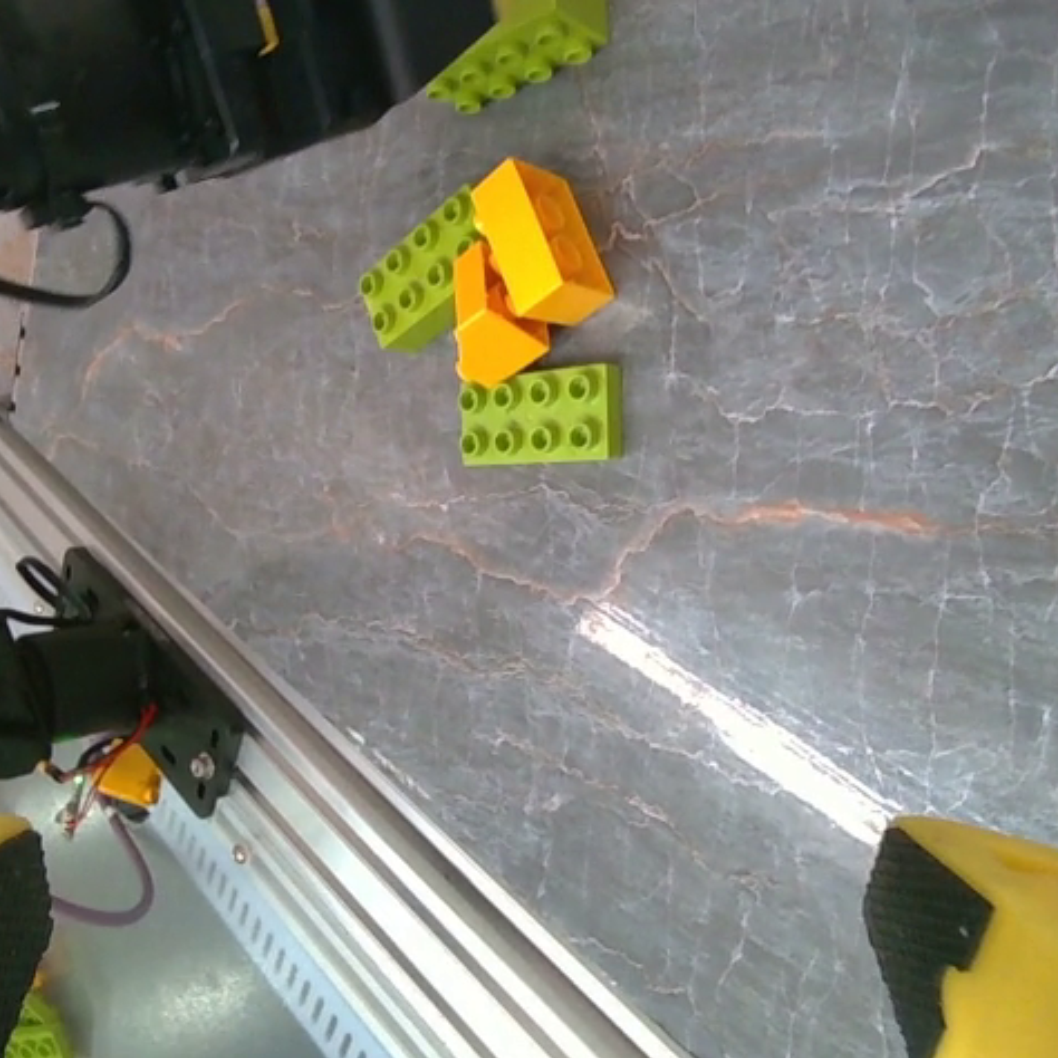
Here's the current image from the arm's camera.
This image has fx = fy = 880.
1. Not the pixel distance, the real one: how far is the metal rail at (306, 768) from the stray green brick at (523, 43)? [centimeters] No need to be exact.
32cm
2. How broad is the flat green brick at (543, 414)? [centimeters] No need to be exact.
3cm
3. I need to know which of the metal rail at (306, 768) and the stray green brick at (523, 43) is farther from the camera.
the metal rail
